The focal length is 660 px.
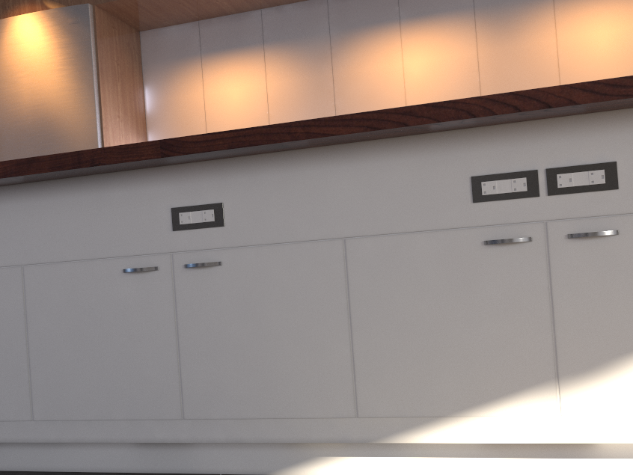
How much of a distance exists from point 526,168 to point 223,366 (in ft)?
3.21

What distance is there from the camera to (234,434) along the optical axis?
6.10ft

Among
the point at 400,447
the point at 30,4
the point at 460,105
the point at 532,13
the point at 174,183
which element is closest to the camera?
the point at 460,105

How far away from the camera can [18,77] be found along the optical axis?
4579 mm

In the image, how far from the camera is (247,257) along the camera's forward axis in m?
1.86

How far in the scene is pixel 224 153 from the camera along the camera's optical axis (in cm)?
181

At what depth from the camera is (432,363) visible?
67.0 inches

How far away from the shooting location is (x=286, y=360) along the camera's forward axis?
1819 millimetres

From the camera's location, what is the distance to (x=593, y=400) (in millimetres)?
1586

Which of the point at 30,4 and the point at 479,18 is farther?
the point at 30,4

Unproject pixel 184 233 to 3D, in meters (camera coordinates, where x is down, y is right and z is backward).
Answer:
(-0.01, -0.38, -1.92)

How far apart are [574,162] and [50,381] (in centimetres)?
163

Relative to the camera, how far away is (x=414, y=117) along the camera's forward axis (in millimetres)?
1612

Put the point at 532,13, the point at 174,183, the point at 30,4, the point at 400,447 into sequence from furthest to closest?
the point at 30,4
the point at 532,13
the point at 174,183
the point at 400,447

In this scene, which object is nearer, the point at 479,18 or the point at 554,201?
the point at 554,201

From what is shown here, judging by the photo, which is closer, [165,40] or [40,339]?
[40,339]

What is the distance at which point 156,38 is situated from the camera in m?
4.98

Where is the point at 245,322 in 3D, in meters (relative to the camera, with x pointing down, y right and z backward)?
(0.24, -0.20, -1.86)

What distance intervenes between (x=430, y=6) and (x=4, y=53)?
114 inches

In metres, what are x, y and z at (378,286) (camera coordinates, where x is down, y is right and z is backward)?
(0.13, 0.17, -1.75)

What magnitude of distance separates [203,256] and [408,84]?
2.90m

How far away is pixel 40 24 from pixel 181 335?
11.3 ft

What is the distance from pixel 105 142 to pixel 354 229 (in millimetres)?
3156
